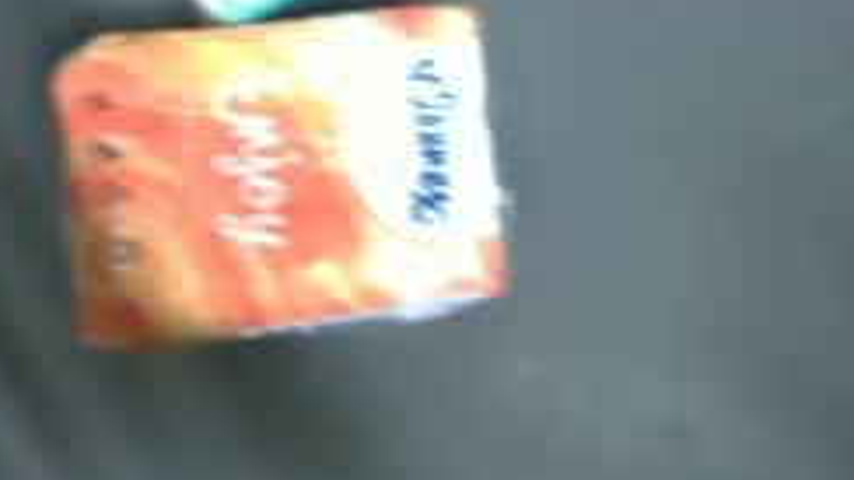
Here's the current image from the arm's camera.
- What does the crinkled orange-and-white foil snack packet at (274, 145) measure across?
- I'd estimate 0.075 m.
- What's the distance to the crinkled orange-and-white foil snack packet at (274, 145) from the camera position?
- About 0.200 m.
